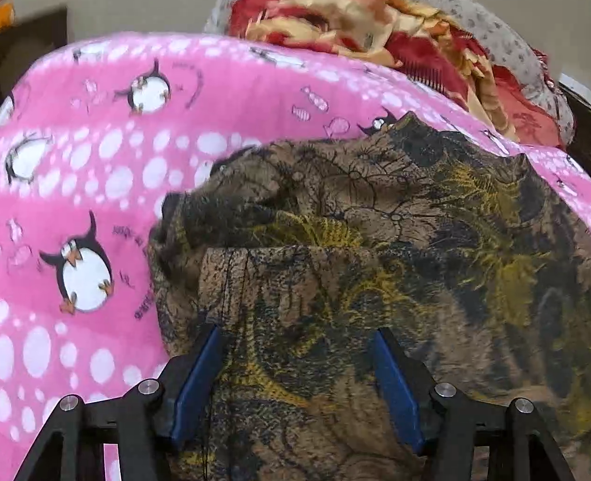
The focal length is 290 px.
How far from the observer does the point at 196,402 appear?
75 millimetres

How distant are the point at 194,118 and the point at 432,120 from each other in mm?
198

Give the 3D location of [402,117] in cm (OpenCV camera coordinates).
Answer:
(7.9, -9.3, 19.3)

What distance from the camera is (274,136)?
0.593 ft

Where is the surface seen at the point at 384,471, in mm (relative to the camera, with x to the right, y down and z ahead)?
(34, 85, 79)

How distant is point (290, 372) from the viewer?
103mm

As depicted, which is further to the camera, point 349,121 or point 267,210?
point 349,121

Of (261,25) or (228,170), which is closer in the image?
(228,170)

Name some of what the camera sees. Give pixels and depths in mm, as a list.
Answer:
- pink penguin blanket (79, 182): 144 mm

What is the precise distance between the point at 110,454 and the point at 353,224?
161 millimetres

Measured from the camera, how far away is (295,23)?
35.5 centimetres

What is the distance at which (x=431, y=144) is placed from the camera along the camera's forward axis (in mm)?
180

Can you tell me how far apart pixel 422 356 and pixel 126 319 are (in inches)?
5.35

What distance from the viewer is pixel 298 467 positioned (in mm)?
78

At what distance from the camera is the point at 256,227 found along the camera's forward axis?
0.14 meters

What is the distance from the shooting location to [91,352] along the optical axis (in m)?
0.10

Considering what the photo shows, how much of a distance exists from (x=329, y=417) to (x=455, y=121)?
0.33m
